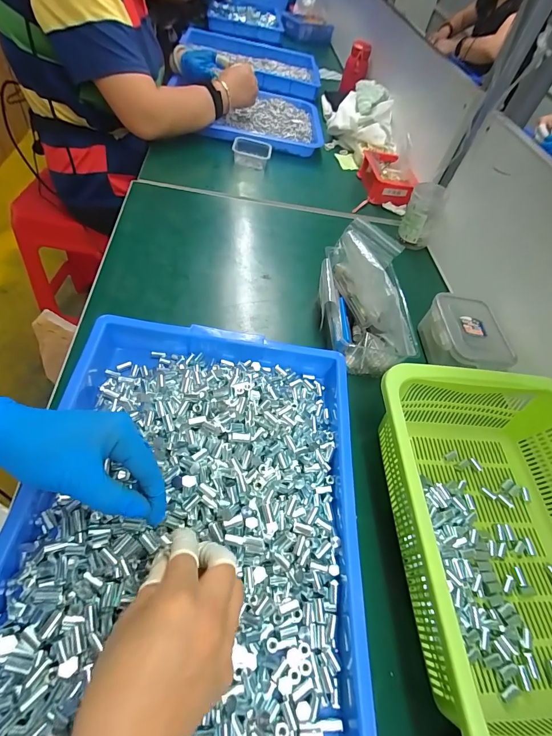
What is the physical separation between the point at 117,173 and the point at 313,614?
0.922 meters

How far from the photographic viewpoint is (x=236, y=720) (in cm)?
24.3

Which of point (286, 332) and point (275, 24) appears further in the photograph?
point (275, 24)

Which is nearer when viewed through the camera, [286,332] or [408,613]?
[408,613]

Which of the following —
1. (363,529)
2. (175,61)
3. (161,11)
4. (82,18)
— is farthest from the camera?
(161,11)

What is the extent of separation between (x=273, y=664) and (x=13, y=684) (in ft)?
0.586

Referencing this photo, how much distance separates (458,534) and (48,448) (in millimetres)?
375

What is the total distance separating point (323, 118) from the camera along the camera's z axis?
0.982 meters

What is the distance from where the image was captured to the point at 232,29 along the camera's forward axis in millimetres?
1249

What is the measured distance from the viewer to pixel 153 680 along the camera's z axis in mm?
176

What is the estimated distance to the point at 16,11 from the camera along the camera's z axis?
0.618 meters

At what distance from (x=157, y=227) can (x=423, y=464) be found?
0.522 metres

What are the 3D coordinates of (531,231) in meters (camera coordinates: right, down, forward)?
(0.394, -0.211, 0.529)

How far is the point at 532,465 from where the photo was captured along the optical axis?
1.377ft

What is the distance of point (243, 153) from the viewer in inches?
28.60

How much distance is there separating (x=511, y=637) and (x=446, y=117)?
1011 millimetres

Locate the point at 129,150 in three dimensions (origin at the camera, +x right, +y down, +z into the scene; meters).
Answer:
(-0.344, -0.509, 0.803)

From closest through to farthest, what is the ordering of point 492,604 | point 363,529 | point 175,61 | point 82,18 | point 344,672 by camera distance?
point 344,672
point 492,604
point 363,529
point 82,18
point 175,61

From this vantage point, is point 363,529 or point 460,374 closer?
point 460,374

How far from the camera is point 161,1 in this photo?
1226 mm

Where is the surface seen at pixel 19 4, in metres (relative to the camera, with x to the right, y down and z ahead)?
(-0.452, -0.640, 0.604)

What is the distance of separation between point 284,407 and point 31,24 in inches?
32.91

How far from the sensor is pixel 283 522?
30.9cm
